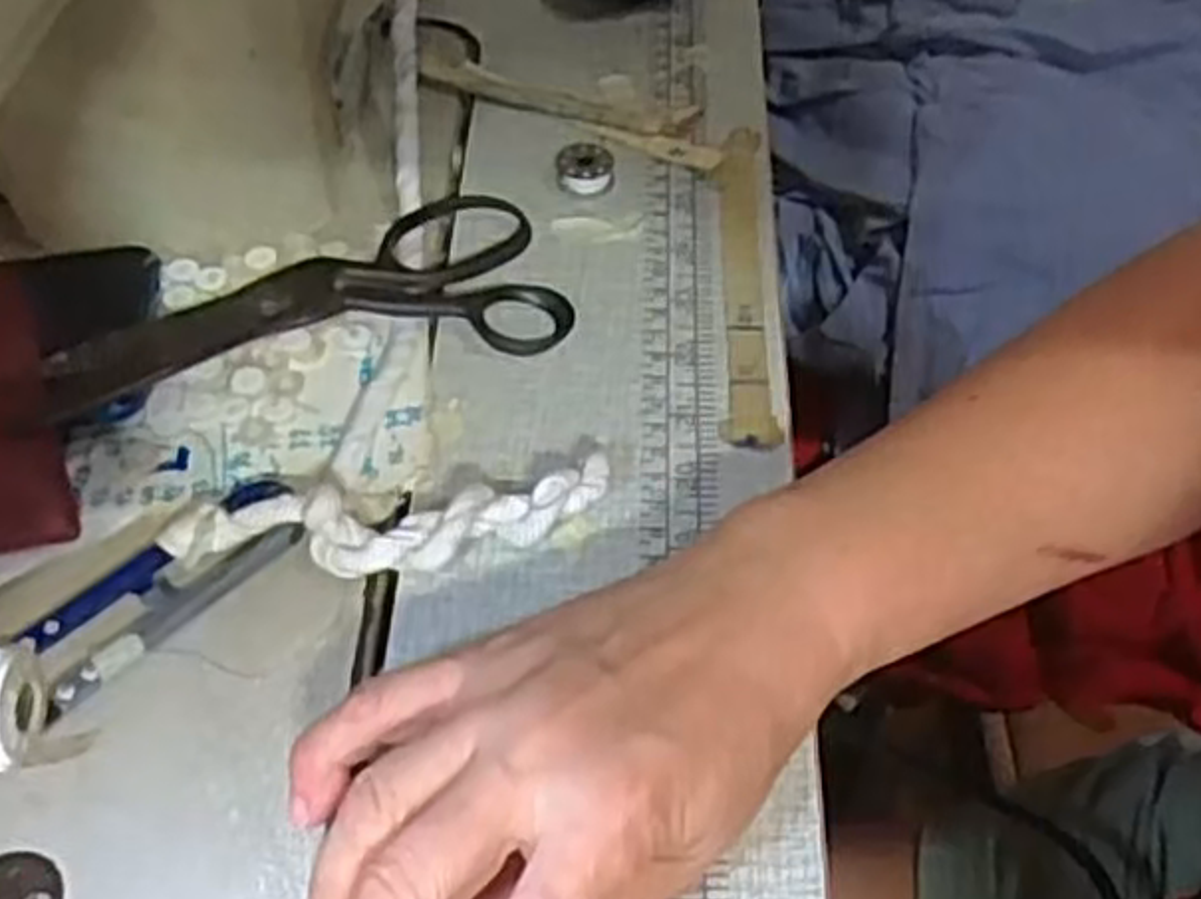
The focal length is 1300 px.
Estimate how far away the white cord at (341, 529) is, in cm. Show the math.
Edge pixels: (156, 543), (606, 492)
Real size: about 12.5 cm
Apparent size = sqrt((606 - 156)^2 + (543 - 492)^2) = 453 px
Distance from the camera = focal length * real size / apparent size = 1300 * 12.5 / 453 = 35.9 cm
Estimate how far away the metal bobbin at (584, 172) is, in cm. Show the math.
Edge pixels: (554, 164), (614, 164)
Real size: about 2.2 cm
Apparent size = 614 - 554 = 60 px
Distance from the camera = focal length * real size / apparent size = 1300 * 2.2 / 60 = 47.7 cm
